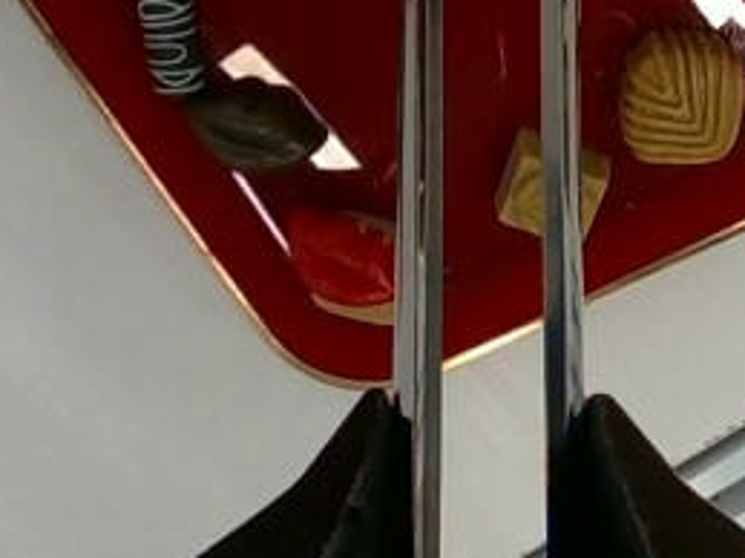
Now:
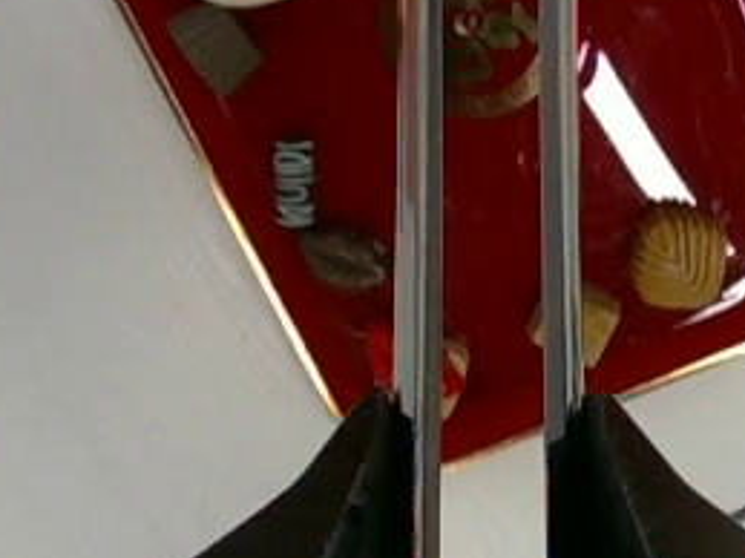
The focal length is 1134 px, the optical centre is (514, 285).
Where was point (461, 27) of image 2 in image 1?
out of view
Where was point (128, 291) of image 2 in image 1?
out of view
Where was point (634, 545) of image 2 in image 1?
on the gripper
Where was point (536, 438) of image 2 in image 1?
[520, 334]
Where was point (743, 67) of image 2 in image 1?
out of view
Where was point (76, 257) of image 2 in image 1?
out of view
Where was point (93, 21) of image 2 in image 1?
out of view
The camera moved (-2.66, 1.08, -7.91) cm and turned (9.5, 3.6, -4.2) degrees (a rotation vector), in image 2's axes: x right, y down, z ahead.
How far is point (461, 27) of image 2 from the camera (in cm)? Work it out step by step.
Match in image 1: out of view, so can't triangulate
Depth by eye ≈ 32.5 cm
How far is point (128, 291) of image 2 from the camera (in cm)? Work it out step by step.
Match in image 1: out of view, so can't triangulate
Depth by eye ≈ 35.3 cm
